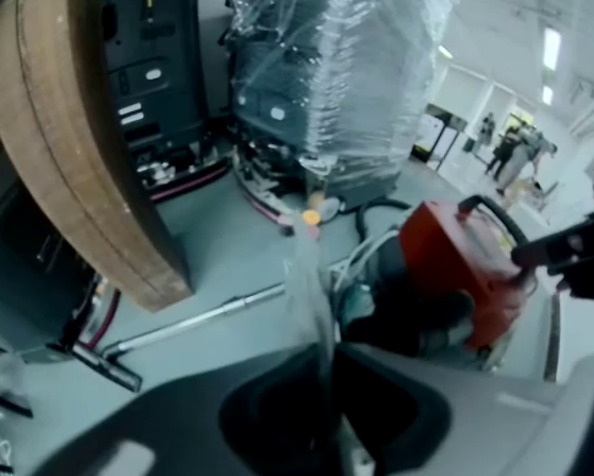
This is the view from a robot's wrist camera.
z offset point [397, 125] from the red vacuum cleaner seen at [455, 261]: 43 centimetres.
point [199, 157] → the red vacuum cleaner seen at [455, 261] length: 108 centimetres.
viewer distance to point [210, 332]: 45 centimetres.
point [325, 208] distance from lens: 70 centimetres.
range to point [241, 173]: 79 centimetres.
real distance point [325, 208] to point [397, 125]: 42 centimetres.
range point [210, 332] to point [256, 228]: 40 centimetres.
